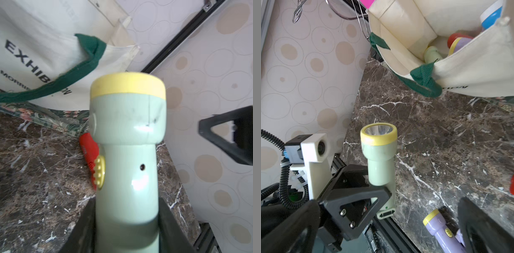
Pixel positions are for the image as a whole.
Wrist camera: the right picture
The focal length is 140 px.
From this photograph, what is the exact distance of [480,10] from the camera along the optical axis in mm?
291

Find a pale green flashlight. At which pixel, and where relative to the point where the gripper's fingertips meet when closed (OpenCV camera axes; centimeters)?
(379, 158), offset (-1.0, -1.5, 7.3)

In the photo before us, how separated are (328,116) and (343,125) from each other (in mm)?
99

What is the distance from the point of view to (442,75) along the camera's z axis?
18.0cm

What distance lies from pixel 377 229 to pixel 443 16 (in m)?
0.63

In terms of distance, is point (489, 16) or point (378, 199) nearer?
point (378, 199)

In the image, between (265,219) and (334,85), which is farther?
(334,85)

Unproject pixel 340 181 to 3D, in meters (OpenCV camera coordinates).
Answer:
(-0.072, 0.079, 0.219)

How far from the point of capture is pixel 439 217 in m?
0.32

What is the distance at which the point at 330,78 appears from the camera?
0.72 metres

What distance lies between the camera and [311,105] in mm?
699

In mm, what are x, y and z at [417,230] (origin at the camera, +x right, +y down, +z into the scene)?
(82, 259, 381)

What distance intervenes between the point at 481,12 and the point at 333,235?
1.494ft

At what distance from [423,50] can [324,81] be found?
0.51m

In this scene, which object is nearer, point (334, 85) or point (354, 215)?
point (354, 215)

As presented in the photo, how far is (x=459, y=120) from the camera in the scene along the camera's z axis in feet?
1.15

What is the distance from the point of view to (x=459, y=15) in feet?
1.09

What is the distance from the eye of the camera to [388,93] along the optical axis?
571mm
